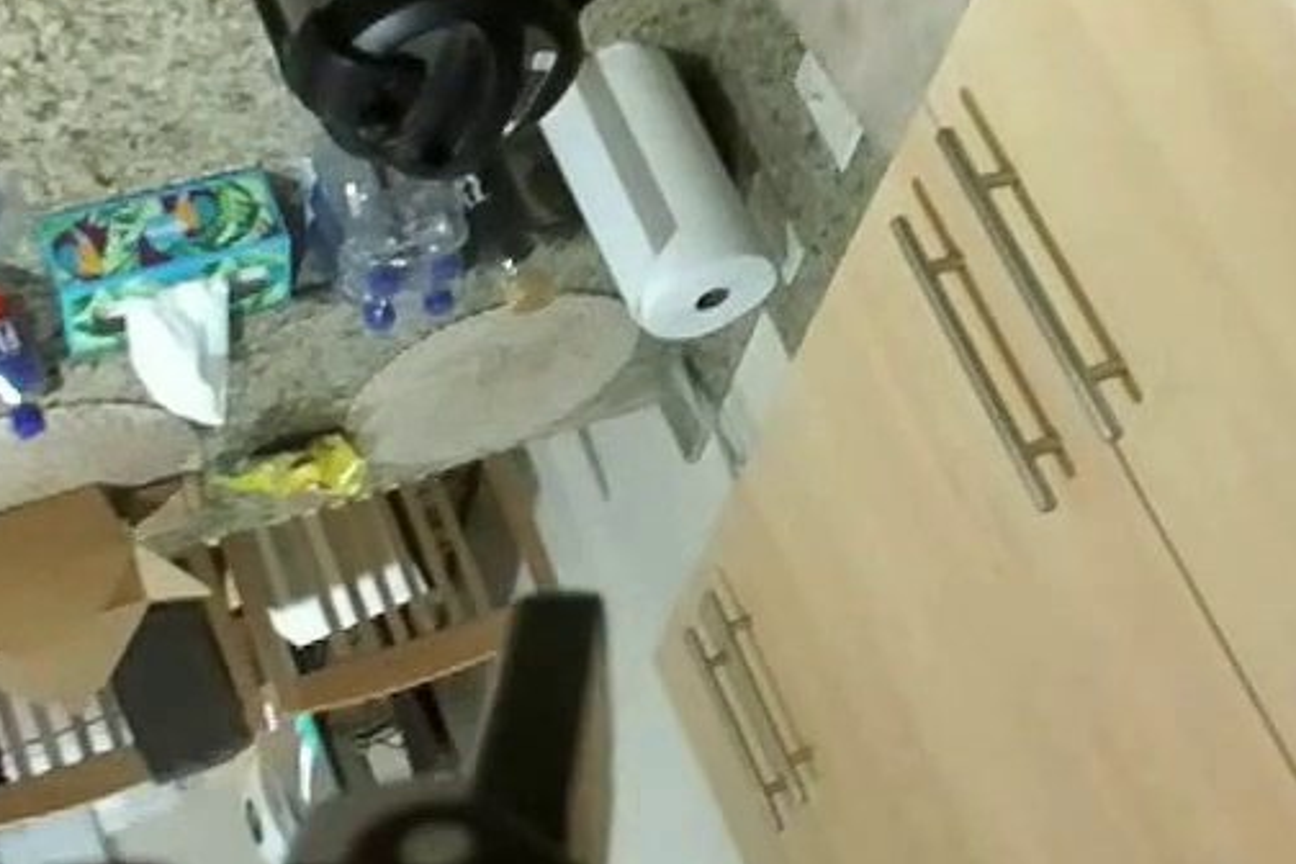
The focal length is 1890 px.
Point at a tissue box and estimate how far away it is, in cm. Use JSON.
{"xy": [186, 232], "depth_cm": 183.1}
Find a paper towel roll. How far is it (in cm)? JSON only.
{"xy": [677, 240], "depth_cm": 186.1}
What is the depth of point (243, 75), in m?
1.713
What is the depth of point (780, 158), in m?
1.867
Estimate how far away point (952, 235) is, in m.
1.052
